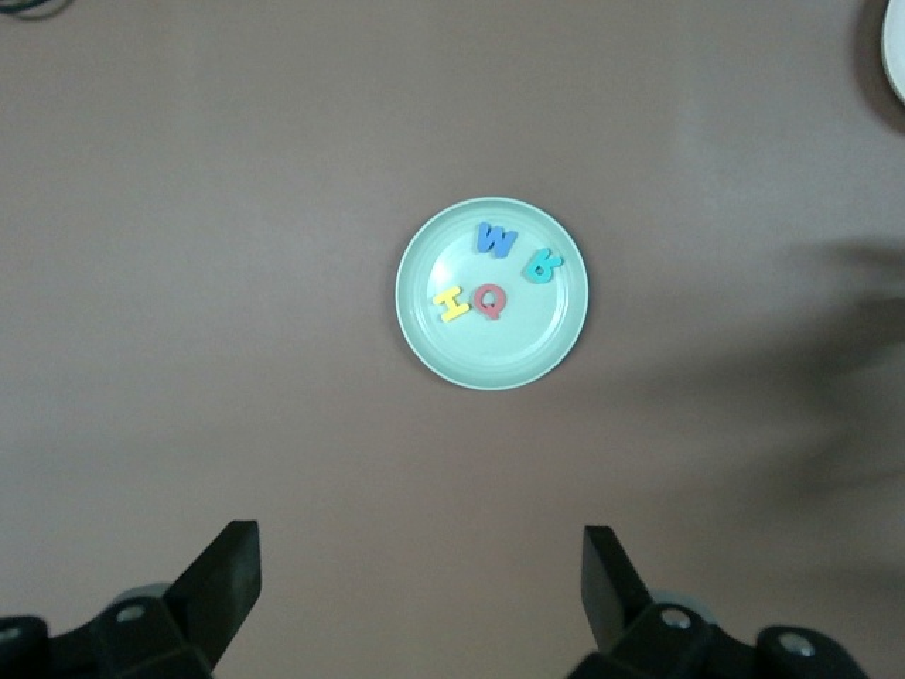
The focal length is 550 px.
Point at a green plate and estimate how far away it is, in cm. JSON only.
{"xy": [491, 340], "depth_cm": 59.3}
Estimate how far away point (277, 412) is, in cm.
62.0
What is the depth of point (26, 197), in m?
0.605
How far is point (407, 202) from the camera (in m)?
0.585
